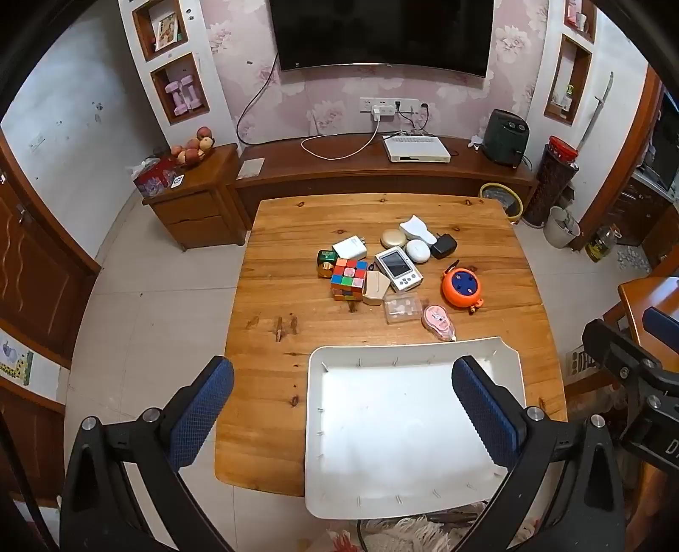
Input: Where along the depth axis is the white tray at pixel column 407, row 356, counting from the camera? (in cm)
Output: About 38.9 cm from the camera.
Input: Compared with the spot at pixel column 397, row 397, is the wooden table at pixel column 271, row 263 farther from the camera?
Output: yes
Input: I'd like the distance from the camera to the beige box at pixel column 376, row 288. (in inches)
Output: Looks like 18.1 in.
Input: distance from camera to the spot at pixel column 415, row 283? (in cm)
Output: The camera is 46.4 cm from the spot at pixel column 415, row 283.
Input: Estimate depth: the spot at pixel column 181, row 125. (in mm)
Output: 1075 mm.
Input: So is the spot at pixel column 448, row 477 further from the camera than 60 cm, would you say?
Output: no
